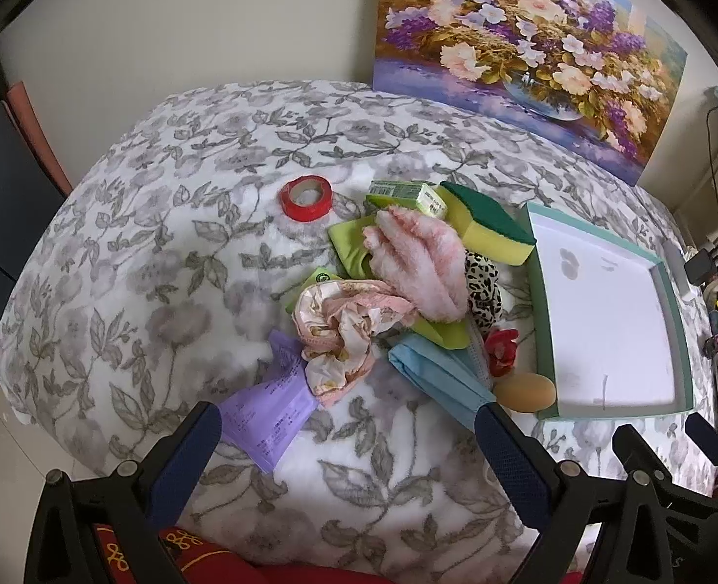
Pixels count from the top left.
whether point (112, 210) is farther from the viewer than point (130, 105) no
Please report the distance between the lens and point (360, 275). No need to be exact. 25 centimeters
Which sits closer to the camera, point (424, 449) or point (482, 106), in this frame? point (424, 449)
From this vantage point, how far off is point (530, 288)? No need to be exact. 27 centimeters
